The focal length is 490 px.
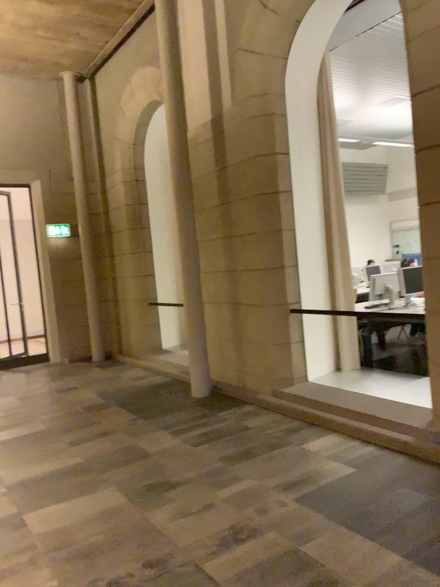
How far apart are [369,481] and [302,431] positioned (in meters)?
1.06

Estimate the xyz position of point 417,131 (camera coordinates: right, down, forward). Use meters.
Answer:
(1.42, -1.12, 3.50)

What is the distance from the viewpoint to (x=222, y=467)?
3.48m

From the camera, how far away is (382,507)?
9.06 ft

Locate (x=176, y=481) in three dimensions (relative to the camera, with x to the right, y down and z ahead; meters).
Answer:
(-0.29, 1.32, 3.31)

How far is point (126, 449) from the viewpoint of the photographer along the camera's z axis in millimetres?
3982

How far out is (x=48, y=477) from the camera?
11.7 feet

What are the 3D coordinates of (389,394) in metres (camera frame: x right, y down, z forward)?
(1.52, 0.95, 4.35)

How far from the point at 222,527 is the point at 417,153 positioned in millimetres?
2804

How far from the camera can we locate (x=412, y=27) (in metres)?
3.41

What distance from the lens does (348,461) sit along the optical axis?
11.2 ft

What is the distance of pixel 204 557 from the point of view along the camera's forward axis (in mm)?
2432

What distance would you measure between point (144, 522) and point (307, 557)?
97 centimetres

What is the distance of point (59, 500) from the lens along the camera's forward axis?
3.19 metres

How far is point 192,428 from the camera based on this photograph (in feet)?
14.3
